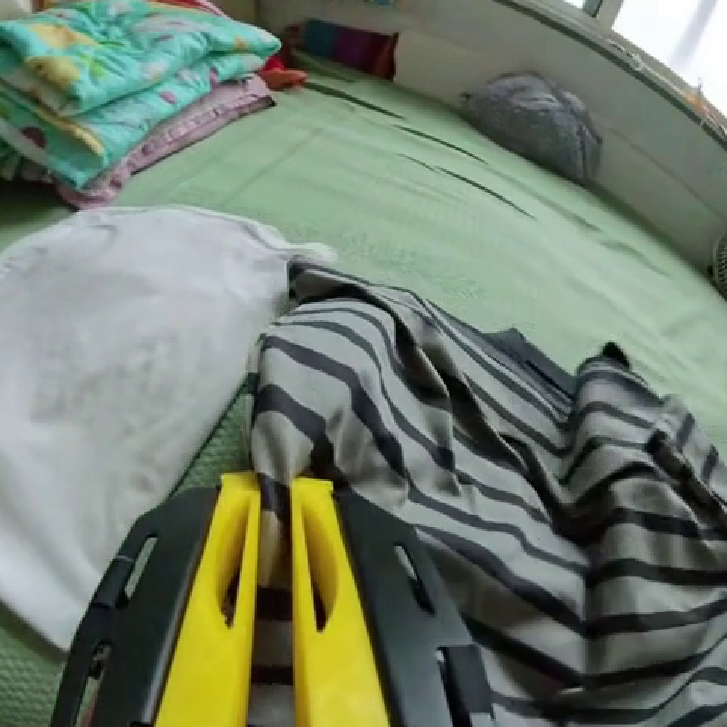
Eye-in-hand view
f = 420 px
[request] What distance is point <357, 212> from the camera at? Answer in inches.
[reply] Approx. 20.9 inches.
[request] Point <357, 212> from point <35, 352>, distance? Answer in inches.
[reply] Approx. 15.6 inches.
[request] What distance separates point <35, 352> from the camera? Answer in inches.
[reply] Approx. 10.0 inches.
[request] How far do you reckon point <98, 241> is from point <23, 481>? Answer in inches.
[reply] Approx. 9.2 inches.
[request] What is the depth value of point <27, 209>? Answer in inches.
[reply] Approx. 15.3 inches.
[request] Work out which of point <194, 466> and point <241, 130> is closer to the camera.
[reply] Point <194, 466>.
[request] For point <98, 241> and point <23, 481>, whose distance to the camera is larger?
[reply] Point <98, 241>.
